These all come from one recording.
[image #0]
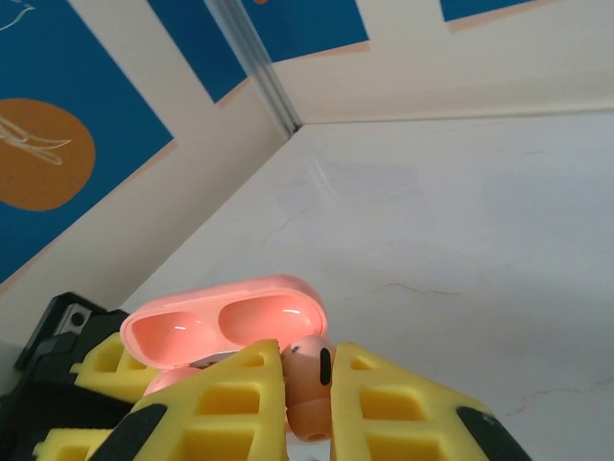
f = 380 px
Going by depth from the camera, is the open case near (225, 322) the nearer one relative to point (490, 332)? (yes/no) Yes.
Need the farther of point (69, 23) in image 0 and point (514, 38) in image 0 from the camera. Point (69, 23) in image 0.
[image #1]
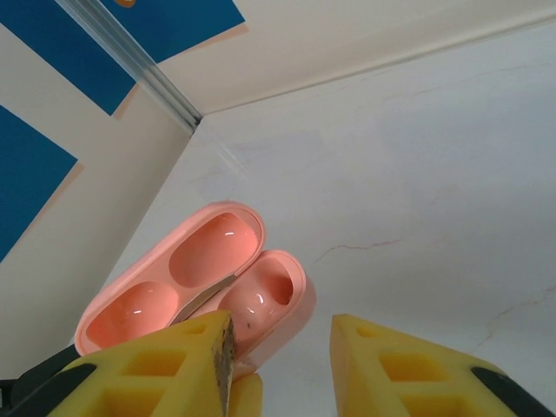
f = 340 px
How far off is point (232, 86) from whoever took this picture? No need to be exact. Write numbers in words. Sixty-seven centimetres.
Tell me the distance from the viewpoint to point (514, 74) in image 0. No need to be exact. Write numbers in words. Forty-eight centimetres.
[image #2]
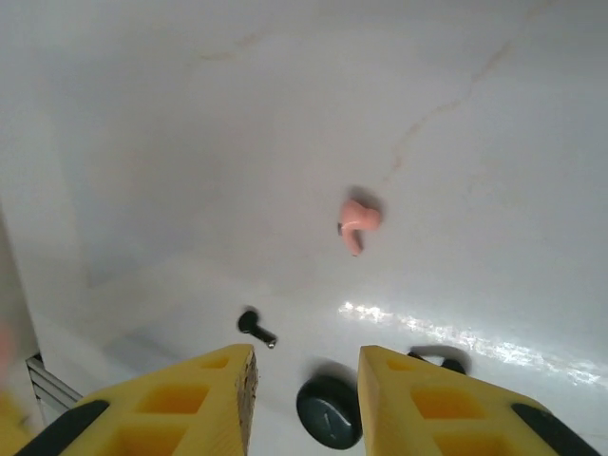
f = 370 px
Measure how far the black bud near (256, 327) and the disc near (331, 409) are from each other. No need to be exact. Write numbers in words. Eight centimetres.
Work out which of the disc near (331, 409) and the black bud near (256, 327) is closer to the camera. The disc.
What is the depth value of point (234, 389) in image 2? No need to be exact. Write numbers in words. Seven centimetres.
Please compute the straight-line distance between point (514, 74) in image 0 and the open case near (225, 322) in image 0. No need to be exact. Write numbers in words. Fifty-three centimetres.
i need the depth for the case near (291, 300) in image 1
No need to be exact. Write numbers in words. Nine centimetres.
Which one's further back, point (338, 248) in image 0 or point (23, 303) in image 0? Point (23, 303) in image 0.
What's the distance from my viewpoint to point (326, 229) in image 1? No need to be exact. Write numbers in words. Thirty-eight centimetres.
